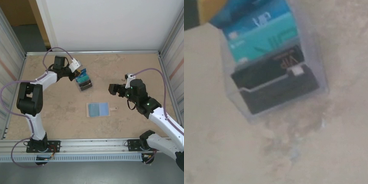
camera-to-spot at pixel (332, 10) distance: 42cm
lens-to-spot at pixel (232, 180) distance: 39cm
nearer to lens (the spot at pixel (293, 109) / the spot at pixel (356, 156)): the spot at pixel (356, 156)
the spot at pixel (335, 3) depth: 43cm
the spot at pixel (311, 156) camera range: 35cm
